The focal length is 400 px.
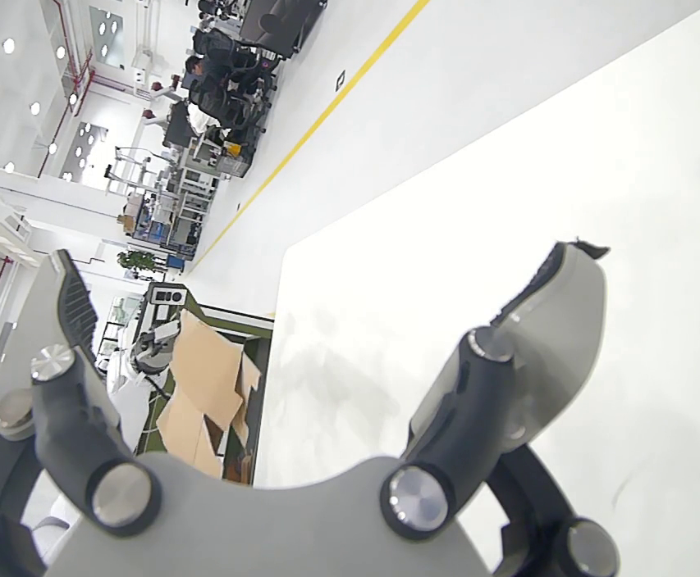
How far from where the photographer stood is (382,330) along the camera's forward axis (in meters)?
0.51

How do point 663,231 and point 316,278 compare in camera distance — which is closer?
point 663,231

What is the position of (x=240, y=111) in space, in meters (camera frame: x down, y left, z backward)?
(-1.748, 1.084, -3.550)

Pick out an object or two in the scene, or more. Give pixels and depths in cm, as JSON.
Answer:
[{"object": "carton", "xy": [202, 384], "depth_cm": 45.7}]

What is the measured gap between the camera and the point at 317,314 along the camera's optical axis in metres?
0.68

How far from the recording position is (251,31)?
2656 millimetres

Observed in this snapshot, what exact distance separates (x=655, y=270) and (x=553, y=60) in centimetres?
114.6

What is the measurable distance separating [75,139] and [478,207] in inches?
280.85

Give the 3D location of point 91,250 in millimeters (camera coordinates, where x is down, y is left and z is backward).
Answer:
(-537, 4002, -5483)

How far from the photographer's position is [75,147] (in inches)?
213.20

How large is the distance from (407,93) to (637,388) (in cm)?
179.2

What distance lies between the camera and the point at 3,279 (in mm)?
5490

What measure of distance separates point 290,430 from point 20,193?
18.183 ft

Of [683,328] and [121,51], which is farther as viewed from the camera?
[121,51]

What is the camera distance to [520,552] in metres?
0.08

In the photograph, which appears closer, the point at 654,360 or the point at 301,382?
the point at 654,360

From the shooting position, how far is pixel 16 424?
70mm

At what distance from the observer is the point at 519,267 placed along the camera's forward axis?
35.0 cm
